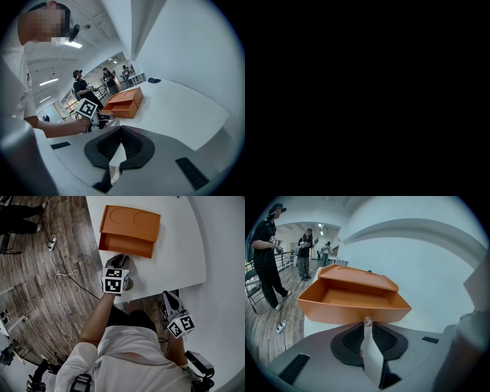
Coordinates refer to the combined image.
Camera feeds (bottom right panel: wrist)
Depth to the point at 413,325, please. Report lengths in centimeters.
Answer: Roughly 17.3cm
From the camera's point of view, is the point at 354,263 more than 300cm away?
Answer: No
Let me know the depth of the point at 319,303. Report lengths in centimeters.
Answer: Roughly 8.4cm
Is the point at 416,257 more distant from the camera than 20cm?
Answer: Yes
